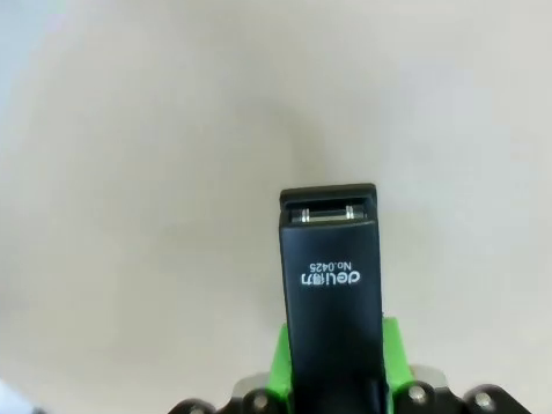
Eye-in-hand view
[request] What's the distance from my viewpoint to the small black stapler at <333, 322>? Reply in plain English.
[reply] Around 109 millimeters.
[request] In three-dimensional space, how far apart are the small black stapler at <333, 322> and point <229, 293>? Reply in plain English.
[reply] About 129 millimeters.
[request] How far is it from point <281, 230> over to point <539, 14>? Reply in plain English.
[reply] I get 178 millimeters.
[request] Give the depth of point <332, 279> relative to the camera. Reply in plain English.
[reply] Point <332, 279> sits about 108 millimeters away.
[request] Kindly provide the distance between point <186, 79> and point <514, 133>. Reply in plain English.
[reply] approx 167 millimeters
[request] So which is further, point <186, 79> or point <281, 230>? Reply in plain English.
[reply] My answer is point <186, 79>.
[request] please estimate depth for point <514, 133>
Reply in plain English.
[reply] Approximately 191 millimeters.
